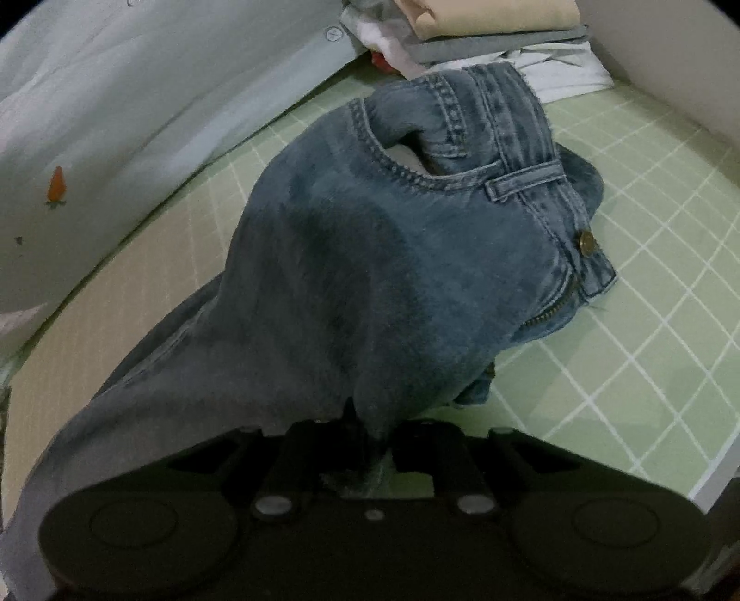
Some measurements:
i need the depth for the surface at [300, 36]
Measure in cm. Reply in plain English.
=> The z-distance from the camera to the surface at [300, 36] is 34.6 centimetres.
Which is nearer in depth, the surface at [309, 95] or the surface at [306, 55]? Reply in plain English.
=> Depth-wise, of the surface at [309, 95] and the surface at [306, 55], the nearer is the surface at [306, 55].
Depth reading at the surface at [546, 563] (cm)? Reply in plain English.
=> Measured from the camera, the surface at [546, 563] is 3.7 centimetres away.
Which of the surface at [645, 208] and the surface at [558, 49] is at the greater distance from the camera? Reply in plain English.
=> In terms of distance to the camera, between the surface at [645, 208] and the surface at [558, 49] the larger belongs to the surface at [558, 49].
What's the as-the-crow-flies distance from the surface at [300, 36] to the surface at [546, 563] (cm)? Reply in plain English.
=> The Euclidean distance from the surface at [300, 36] to the surface at [546, 563] measures 54.7 centimetres.
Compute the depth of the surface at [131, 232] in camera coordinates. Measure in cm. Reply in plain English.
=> The distance between the camera and the surface at [131, 232] comes out to 41.2 centimetres.
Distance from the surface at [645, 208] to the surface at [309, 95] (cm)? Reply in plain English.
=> The distance of the surface at [309, 95] from the surface at [645, 208] is about 49.7 centimetres.
